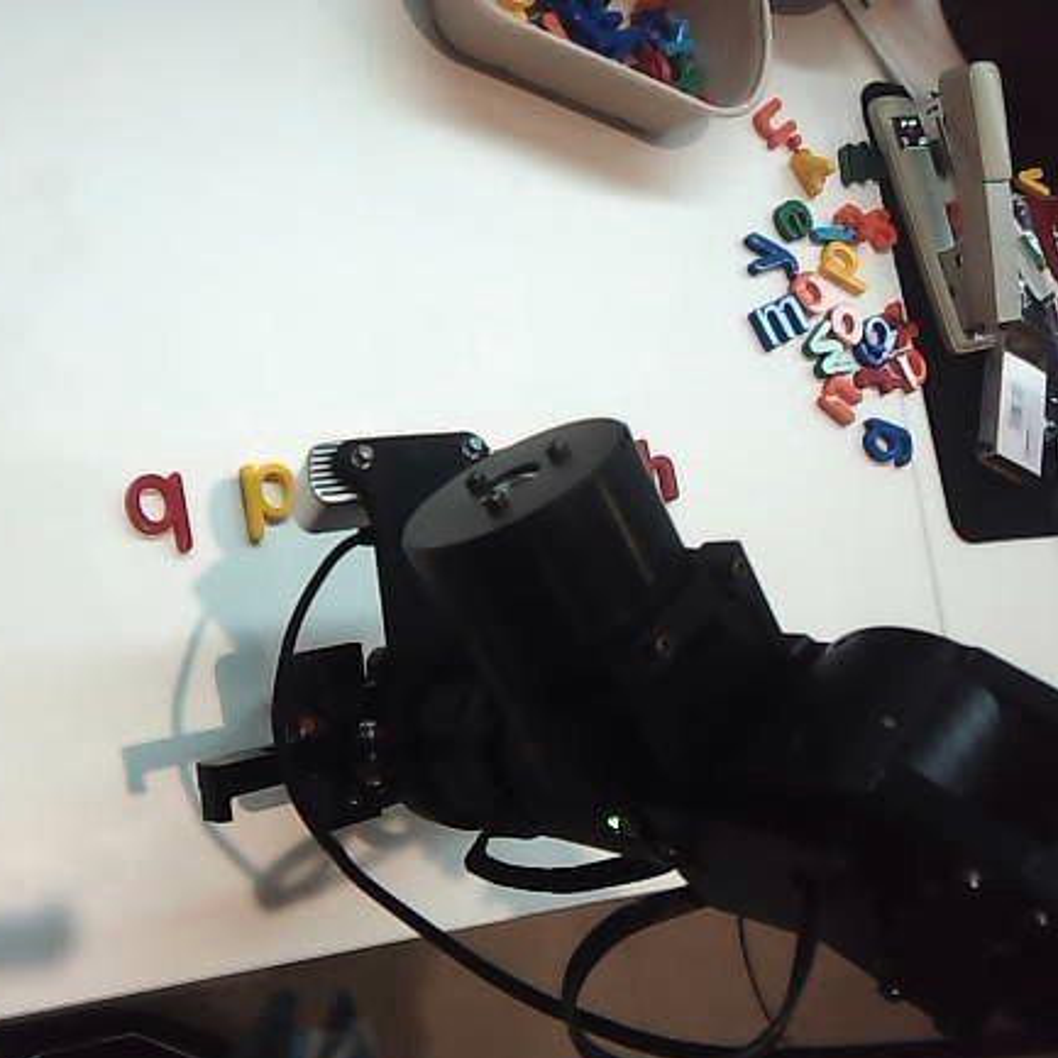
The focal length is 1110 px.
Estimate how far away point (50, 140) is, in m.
0.45
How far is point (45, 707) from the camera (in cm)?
41.0
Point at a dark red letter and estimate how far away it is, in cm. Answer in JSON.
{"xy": [160, 507], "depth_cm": 44.2}
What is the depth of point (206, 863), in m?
0.42
